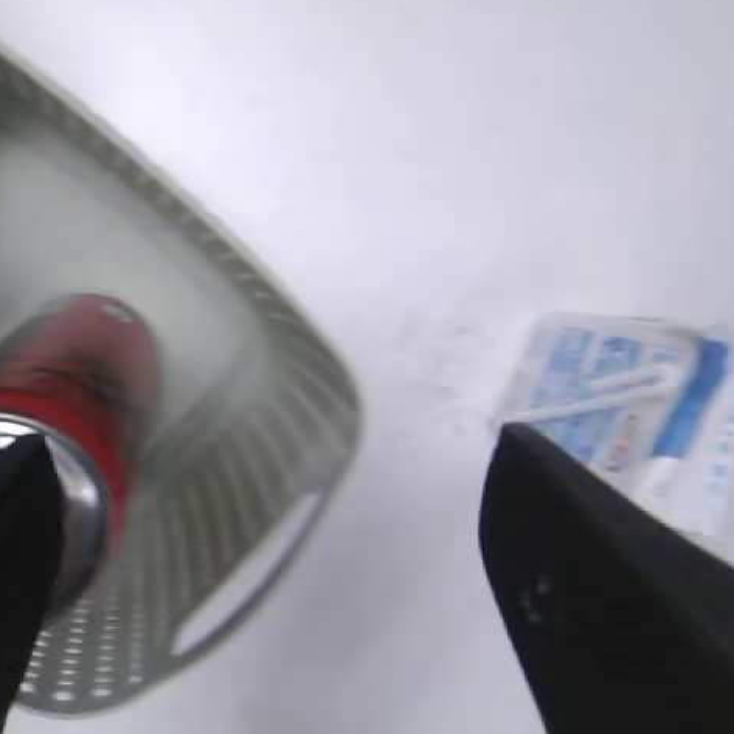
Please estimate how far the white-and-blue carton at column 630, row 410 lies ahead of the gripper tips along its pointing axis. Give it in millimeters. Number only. 113
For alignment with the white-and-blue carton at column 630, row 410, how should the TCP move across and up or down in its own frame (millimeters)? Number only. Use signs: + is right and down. 117, 53
